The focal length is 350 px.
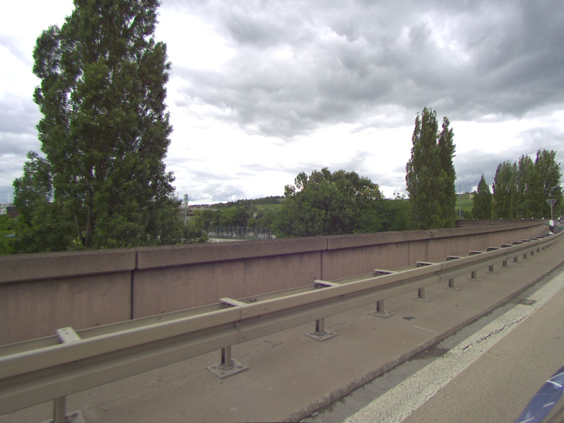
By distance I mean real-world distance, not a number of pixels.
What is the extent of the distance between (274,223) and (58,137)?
32.5 m

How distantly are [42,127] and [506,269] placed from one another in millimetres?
16423

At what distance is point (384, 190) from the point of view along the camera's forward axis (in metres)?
51.4

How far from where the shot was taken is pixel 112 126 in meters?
12.9

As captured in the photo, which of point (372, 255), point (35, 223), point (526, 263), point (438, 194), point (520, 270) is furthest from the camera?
point (438, 194)

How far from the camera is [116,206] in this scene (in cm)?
1324

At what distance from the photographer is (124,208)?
13155mm

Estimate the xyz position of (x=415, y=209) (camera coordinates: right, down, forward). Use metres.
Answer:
(17.03, -0.21, 44.81)

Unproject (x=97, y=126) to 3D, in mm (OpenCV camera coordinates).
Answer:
(-6707, -2976, 12584)

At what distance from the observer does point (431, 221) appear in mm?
42455

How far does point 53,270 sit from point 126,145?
553 centimetres

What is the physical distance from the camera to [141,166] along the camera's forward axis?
536 inches

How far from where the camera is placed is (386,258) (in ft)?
23.0

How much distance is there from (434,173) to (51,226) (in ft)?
135

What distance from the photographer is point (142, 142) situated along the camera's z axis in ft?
47.1

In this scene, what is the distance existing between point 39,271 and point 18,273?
0.97 m

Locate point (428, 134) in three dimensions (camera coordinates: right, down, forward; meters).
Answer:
(18.00, -9.06, 42.99)

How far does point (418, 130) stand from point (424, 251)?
1565 inches

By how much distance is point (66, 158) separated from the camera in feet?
42.4

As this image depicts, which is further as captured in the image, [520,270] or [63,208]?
[63,208]

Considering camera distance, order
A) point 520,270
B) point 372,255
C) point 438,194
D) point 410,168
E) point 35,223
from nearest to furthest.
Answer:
1. point 372,255
2. point 520,270
3. point 35,223
4. point 438,194
5. point 410,168

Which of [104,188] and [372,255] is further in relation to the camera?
[104,188]

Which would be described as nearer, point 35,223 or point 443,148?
point 35,223
